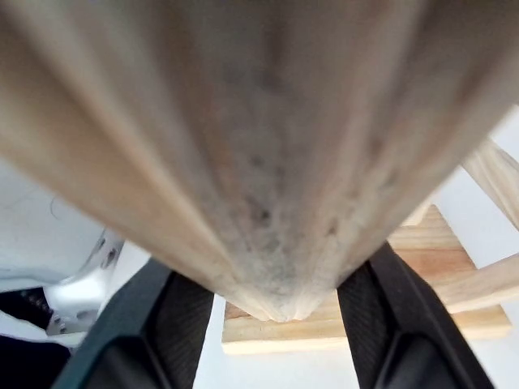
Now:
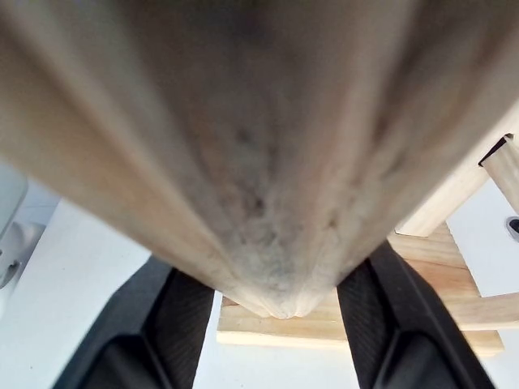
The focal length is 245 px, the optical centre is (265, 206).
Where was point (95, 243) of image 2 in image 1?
hidden
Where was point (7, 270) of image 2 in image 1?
[108, 255]
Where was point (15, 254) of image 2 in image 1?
[112, 244]
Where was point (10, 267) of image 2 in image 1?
[109, 252]
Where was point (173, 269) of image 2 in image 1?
on the gripper
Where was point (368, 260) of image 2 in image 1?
on the gripper
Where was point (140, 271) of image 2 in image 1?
on the gripper
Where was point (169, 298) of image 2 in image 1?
on the gripper
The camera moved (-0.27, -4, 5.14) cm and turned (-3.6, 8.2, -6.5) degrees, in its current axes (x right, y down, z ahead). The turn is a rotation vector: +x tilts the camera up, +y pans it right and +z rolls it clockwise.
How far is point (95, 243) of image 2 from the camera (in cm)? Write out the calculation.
Match in image 1: hidden, so can't triangulate
Estimated depth ≈ 24.6 cm
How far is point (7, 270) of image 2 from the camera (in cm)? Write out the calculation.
Match in image 1: (108, 255)
Lens distortion: small
With the camera's turn undone = (108, 255) rotated by (3.6, -8.2, 6.5) degrees = (51, 222)
Parallax in y = 222 − 270 = -48 px
Pixels from centre = 222 − 206 = 16 px
Depth = (focal length × move down − pixels from centre × move ahead) / parallax = (245 × (-4) − 16 × 5.14) / (-48) = (-980 − 82.24) / (-48) = -1062.24 / (-48) = 22.1 cm
